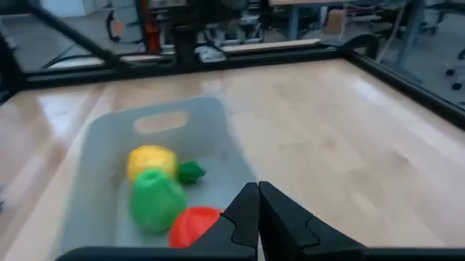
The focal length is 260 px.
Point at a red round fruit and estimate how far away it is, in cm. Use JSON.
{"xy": [198, 218], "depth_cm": 20.0}
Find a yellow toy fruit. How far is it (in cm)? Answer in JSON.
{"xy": [149, 155], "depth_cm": 26.8}
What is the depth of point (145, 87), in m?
0.53
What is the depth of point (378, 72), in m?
0.51
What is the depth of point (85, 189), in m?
0.25
